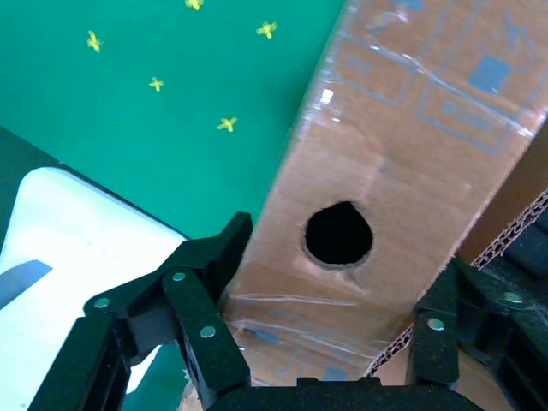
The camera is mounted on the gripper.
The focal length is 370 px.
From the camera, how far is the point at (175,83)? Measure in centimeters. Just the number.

36.8

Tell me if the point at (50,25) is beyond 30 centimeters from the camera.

Yes.

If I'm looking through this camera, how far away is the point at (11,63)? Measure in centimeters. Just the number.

39.1

